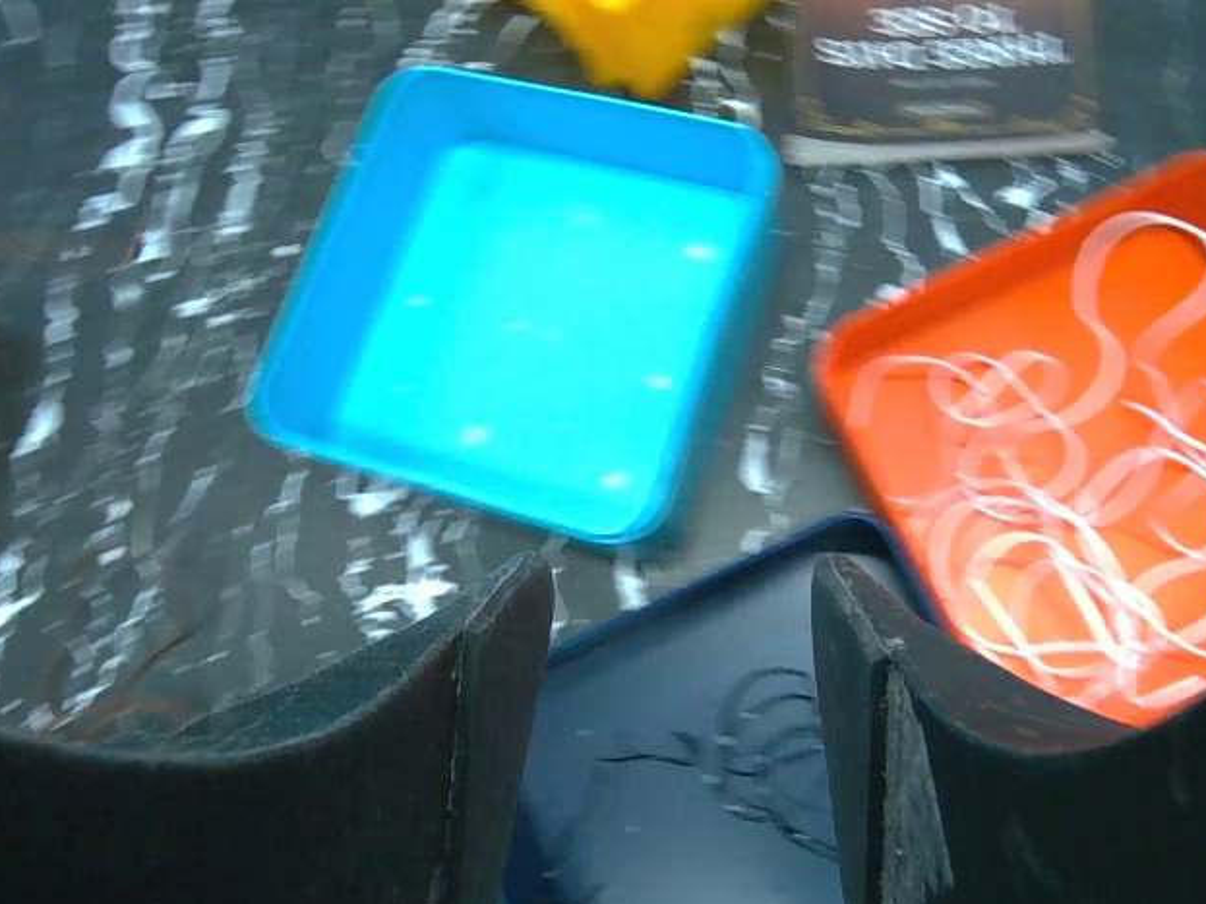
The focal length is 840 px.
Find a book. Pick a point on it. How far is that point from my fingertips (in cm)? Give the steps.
Where the fingertips would meet: at (675, 572), depth ≈ 14.9 cm
Book: at (943, 78), depth ≈ 39.7 cm
Ahead = object depth − fingertip depth = 39.7 − 14.9 = 24.8 cm
Right of the fingertips ≈ 11.4 cm
Down from the fingertips ≈ -20.5 cm
Total distance = √(ahead² + right² + down²) = √(24.8² + 11.4² + (-20.5)²) = 34.1 cm
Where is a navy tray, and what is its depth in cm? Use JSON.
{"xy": [674, 812], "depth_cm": 34.4}
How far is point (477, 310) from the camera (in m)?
0.408
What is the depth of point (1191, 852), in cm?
3.8
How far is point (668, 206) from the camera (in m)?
0.409
